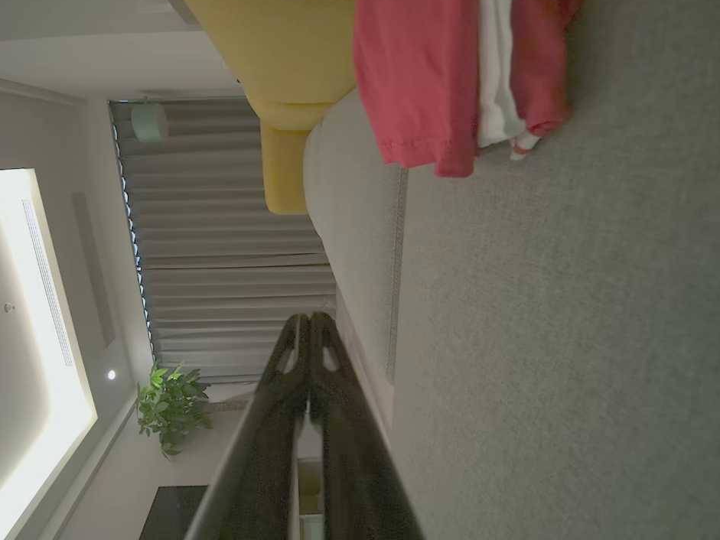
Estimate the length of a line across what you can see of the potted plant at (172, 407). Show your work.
Real size ≈ 74.7 cm
Edges: (169, 371), (177, 454)
Size in the image = √((177 − 169)² + (454 − 371)²) = 83 px
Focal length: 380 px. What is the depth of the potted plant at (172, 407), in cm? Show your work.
Depth = focal length × real size / size in the image = 380 × 74.7 / 83 = 342.0 cm
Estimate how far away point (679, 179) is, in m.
0.107
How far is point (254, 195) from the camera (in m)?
3.638
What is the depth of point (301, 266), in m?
3.903
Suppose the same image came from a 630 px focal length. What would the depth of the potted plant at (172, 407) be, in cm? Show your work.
Depth = focal length × real size / size in the image = 630 × 74.7 / 83 = 567.0 cm
